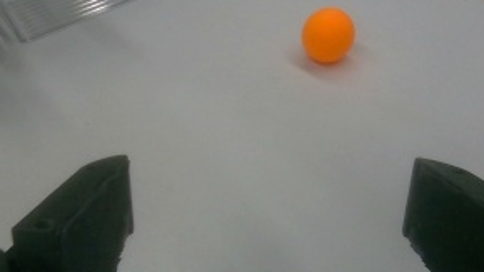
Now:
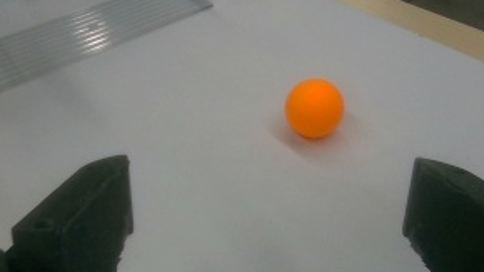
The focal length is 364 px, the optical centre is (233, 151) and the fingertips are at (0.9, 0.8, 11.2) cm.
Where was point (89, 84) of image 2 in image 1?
[124, 27]
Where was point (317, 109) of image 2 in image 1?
[331, 35]
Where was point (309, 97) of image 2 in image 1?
[323, 25]
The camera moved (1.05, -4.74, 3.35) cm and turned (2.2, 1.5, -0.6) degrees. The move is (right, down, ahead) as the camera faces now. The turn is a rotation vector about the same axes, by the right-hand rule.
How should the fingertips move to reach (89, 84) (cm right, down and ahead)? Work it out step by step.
In image 1: (124, 27)
Lens distortion: small
Corrected for the turn = (124, 27) rotated by (-2.2, -1.5, 0.6) degrees = (116, 40)
Shift in y = 40 - 84 = -44 px
Pixels from centre = 40 - 151 = -111 px
Depth = (focal length * move down - pixels from centre * move ahead) / shift = (364 * (-4.74) - (-111) * 3.35) / (-44) = (-1725.36 - (-371.85)) / (-44) = -1353.51 / (-44) = 30.8 cm
Right of the camera ≈ -12.4 cm
Down from the camera ≈ -5.7 cm
From the fingertips = (right, down, depth) - fingertips = (-12.4, -5.7, 30.8) - (0.9, 0.8, 11.2) = (-13.3, -6.5, 19.6) cm
Between the fingers? no
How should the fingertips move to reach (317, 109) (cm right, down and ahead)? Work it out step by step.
In image 1: (331, 35)
Lens distortion: small
Corrected for the turn = (331, 35) rotated by (-2.2, -1.5, 0.6) degrees = (321, 52)
Shift in y = 52 - 109 = -57 px
Pixels from centre = 52 - 151 = -99 px
Depth = (focal length * move down - pixels from centre * move ahead) / shift = (364 * (-4.74) - (-99) * 3.35) / (-57) = (-1725.36 - (-331.65)) / (-57) = -1393.71 / (-57) = 24.5 cm
Right of the camera = (x - centre x) * depth / focal length = (317 - 233) * 24.5 / 364 = 5.7 cm
Down from the camera = (y - centre y) * depth / focal length = (109 - 151) * 24.5 / 364 = -2.8 cm
From the fingertips = (right, down, depth) - fingertips = (5.7, -2.8, 24.5) - (0.9, 0.8, 11.2) = (4.8, -3.6, 13.3) cm
Between the fingers? no
